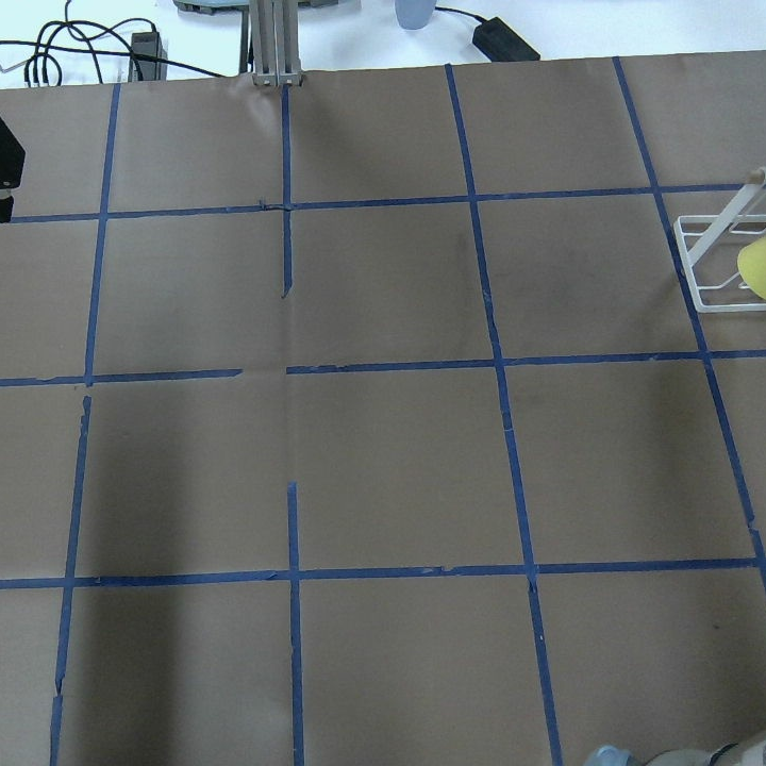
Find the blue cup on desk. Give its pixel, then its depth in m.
(411, 14), 1.183 m
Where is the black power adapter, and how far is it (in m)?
(492, 36), 1.162 m
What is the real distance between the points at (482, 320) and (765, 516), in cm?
36.1
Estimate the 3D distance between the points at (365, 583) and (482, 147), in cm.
60.2
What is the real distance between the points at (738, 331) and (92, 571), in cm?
78.9
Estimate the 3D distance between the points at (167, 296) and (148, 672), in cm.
44.4
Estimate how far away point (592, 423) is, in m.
0.835
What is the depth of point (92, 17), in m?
1.253
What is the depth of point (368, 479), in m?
0.827
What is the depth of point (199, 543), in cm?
80.4
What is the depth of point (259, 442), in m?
0.851
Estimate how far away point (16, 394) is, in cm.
89.8
